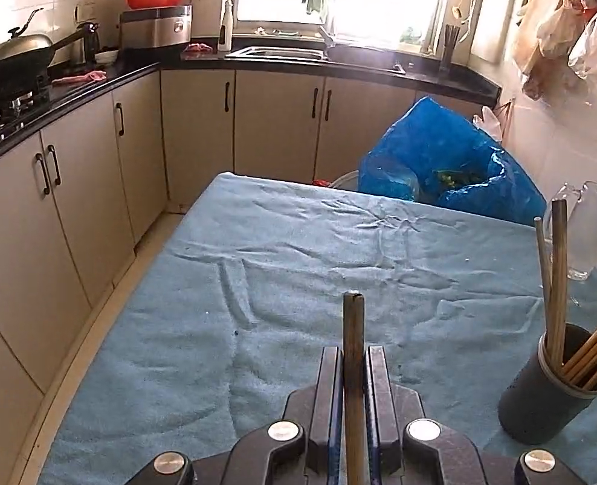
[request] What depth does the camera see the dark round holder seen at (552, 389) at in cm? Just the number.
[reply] 22.9
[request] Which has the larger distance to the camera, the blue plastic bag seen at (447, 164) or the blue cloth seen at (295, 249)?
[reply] blue plastic bag
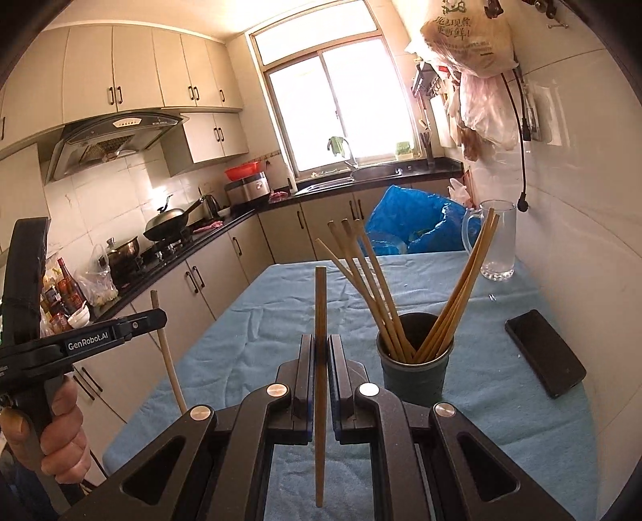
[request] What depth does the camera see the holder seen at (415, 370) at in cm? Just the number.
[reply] 20.3
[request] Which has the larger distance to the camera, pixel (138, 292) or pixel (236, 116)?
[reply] pixel (236, 116)
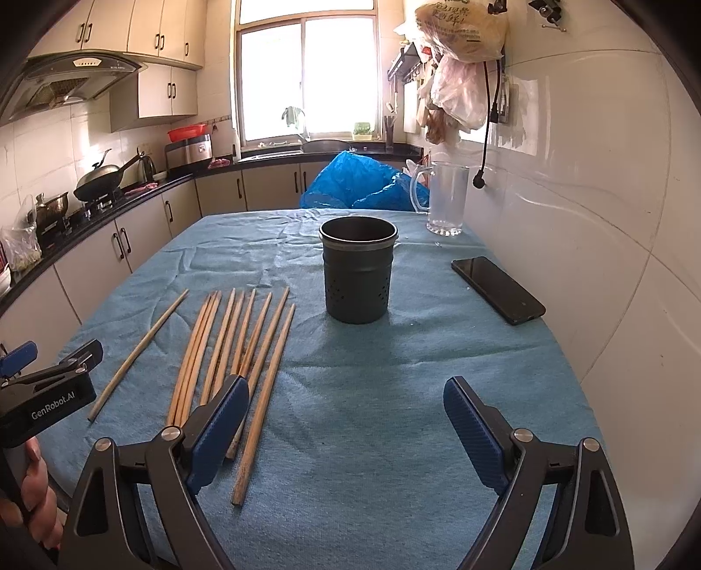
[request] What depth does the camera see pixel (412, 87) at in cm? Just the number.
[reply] 121.6
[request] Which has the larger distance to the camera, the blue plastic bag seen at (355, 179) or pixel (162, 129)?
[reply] pixel (162, 129)
